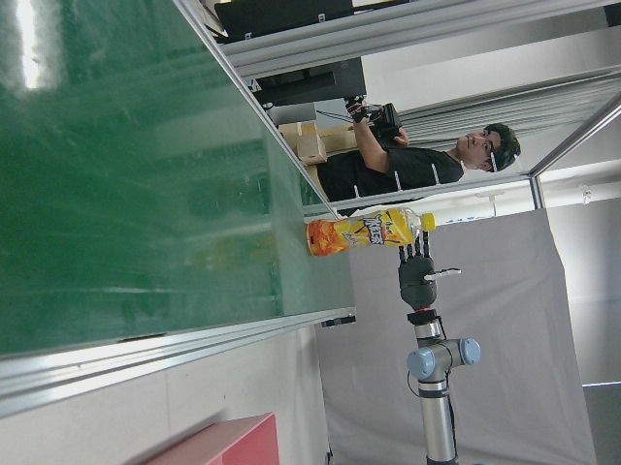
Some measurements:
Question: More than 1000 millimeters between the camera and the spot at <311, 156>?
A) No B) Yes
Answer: B) Yes

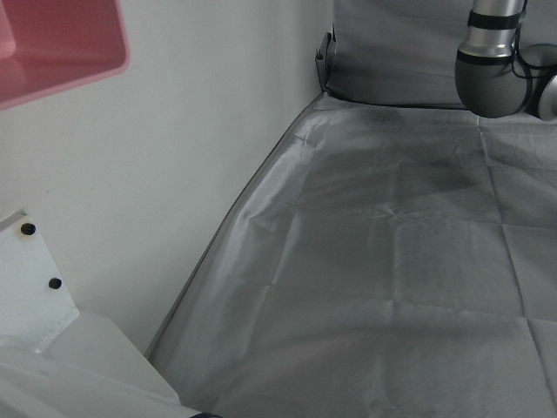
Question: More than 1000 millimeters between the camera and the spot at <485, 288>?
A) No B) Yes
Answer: A) No

